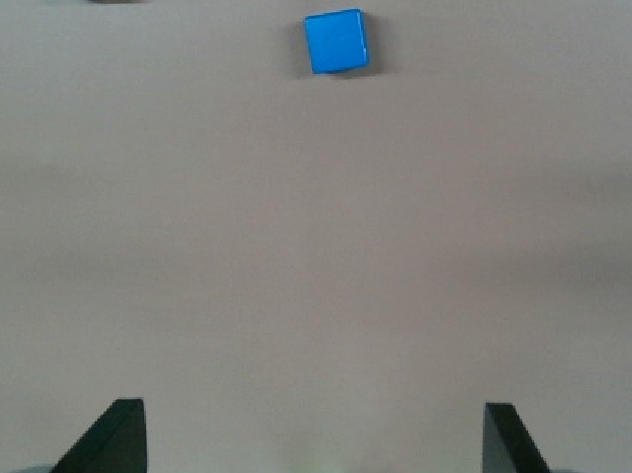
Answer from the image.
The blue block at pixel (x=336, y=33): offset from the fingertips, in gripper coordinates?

0.5 cm left, then 16.9 cm up, then 35.0 cm forward

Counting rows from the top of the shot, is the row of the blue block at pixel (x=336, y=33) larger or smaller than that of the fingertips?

smaller

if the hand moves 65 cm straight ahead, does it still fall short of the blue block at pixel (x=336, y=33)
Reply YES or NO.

NO

